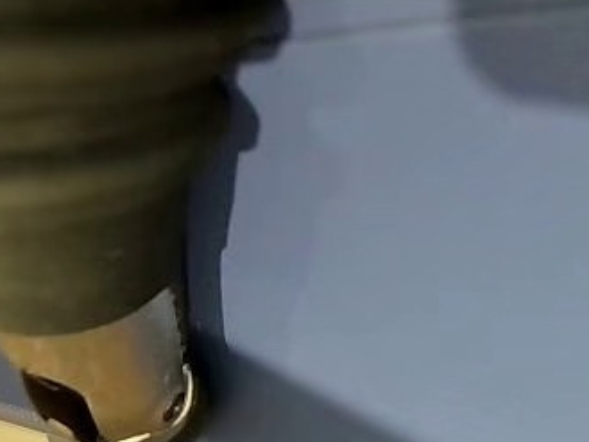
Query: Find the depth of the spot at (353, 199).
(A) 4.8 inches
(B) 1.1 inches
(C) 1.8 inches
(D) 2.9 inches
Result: D
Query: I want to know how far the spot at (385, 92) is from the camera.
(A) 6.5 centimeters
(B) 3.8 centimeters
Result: A
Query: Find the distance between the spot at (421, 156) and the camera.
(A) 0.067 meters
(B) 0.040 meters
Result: A
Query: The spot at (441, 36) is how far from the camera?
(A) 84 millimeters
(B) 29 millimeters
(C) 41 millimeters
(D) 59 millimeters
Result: D
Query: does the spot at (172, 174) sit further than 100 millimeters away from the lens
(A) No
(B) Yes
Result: A
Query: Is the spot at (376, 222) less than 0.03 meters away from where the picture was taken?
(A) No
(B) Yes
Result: A
